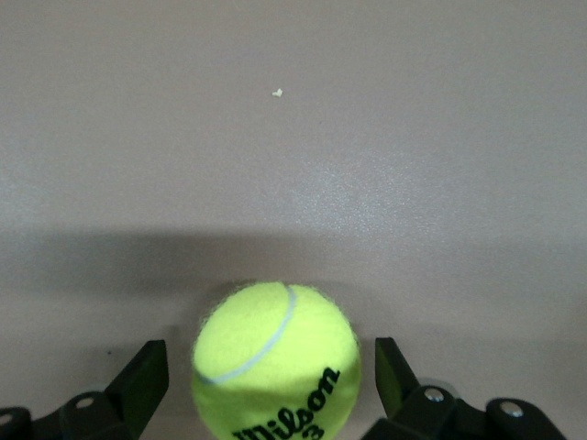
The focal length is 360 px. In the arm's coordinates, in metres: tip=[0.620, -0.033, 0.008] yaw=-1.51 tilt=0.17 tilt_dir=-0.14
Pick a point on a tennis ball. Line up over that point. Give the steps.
Tennis ball: pixel (276, 361)
Where the gripper would land: (272, 350)
Error right in the image ≈ 0.003 m
Error up in the image ≈ 0.009 m (as if seen from straight overhead; perspective puts the point's pixel below the landing spot)
Image right, in the arm's axes = (cos(yaw), sin(yaw)) = (cos(-1.51), sin(-1.51)) = (0.061, -0.998)
Image up, in the arm's axes = (-sin(yaw), cos(yaw)) = (0.998, 0.061)
Move = error right × image right + error up × image up = 0.003 × (0.061, -0.998) + 0.009 × (0.998, 0.061) = (0.009, -0.002) m
New position = tip + move = (0.620, -0.033) + (0.009, -0.002) = (0.629, -0.035) m
Distance to move = √(0.009² + (-0.002)²) = 0.009 m
Lined up before moving (within 0.02 m)? 0.009 < 0.02, so yes
